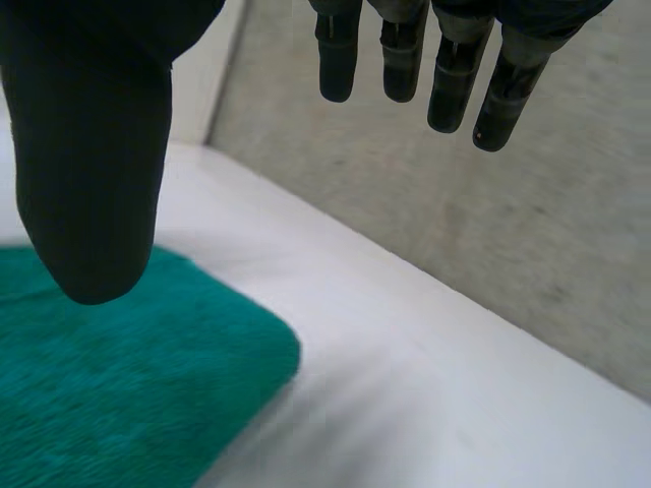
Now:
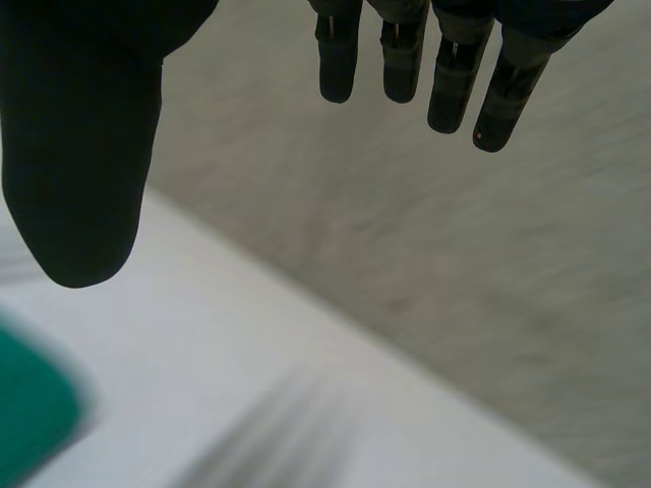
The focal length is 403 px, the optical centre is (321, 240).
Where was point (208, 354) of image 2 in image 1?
[367, 331]
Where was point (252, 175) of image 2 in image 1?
[385, 165]
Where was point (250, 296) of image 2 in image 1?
[393, 282]
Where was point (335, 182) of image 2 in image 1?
[476, 165]
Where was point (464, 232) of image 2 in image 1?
[639, 209]
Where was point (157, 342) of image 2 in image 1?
[318, 316]
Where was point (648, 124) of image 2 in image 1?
out of view
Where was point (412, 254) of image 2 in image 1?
[571, 238]
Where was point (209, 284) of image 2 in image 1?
[353, 269]
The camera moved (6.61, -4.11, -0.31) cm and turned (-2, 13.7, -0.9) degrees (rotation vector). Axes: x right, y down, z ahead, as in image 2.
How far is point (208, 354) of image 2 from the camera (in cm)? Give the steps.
In image 1: (367, 331)
Lens distortion: small
Corrected for the turn = (367, 331) rotated by (2, -13.7, 0.9) degrees = (269, 316)
Disparity in x = 269 - 208 = 61 px
Pixels from centre = 269 - 321 = -52 px
Depth = (focal length * move right - pixels from centre * move ahead) / disparity = (403 * 6.61 - (-52) * (-0.31)) / 61 = (2663.83 - 16.12) / 61 = 2647.71 / 61 = 43.4 cm
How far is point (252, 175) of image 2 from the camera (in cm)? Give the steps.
In image 1: (385, 165)
Lens distortion: small
Corrected for the turn = (385, 165) rotated by (2, -13.7, 0.9) degrees = (289, 151)
Disparity in x = 289 - 252 = 37 px
Pixels from centre = 289 - 321 = -32 px
Depth = (focal length * move right - pixels from centre * move ahead) / disparity = (403 * 6.61 - (-32) * (-0.31)) / 37 = (2663.83 - 9.92) / 37 = 2653.91 / 37 = 71.7 cm
